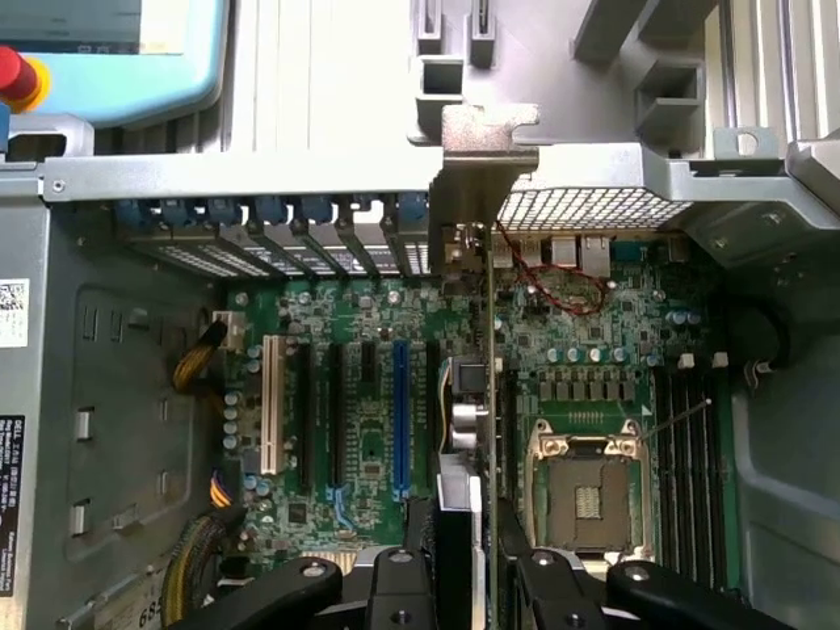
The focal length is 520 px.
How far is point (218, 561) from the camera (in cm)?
31.7
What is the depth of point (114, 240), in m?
0.235
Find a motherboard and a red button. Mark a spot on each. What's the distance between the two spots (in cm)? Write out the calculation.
Motherboard: at (613, 429), depth ≈ 32.4 cm
Red button: at (24, 75), depth ≈ 32.5 cm
Difference in the image plane ≈ 43.6 cm
Depth difference = 32.5 − 32.4 = 0.1 cm
Total distance = √(difference in the image plane² + depth difference²) = √(43.6² + 0.1²) = 43.6 cm
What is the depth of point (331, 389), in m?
0.332
